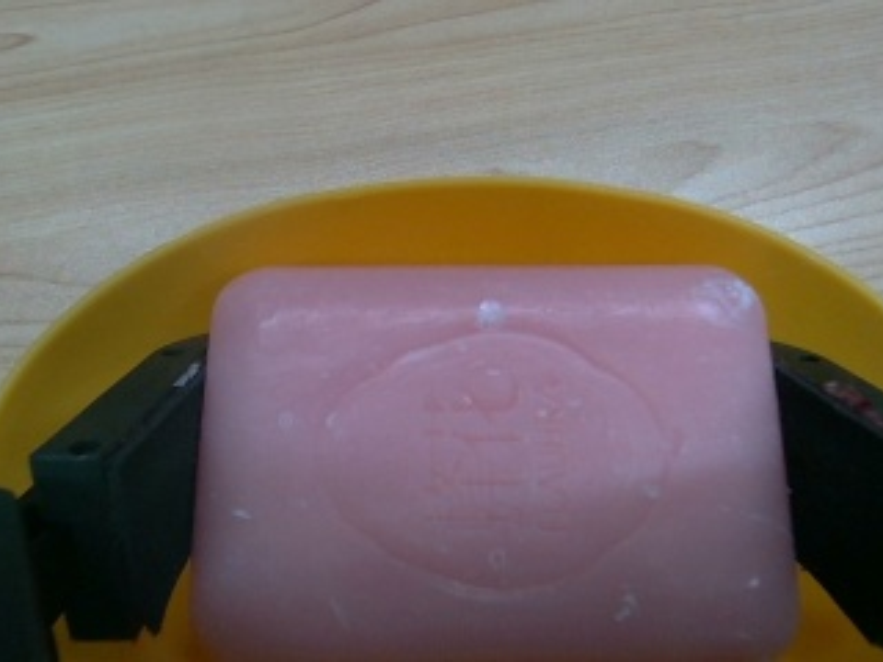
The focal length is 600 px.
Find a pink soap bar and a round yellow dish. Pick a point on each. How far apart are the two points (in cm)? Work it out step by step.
Pink soap bar: pixel (489, 484), depth ≈ 7.0 cm
Round yellow dish: pixel (442, 222), depth ≈ 8.3 cm
Difference across the image ≈ 3.3 cm
Depth difference = 8.3 − 7.0 = 1.3 cm
Straight-line distance = √(difference across the image² + depth difference²) = √(3.3² + 1.3²) = 3.5 cm
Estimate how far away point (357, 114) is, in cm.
15.1
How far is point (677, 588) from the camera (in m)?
0.069
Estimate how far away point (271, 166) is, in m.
0.146
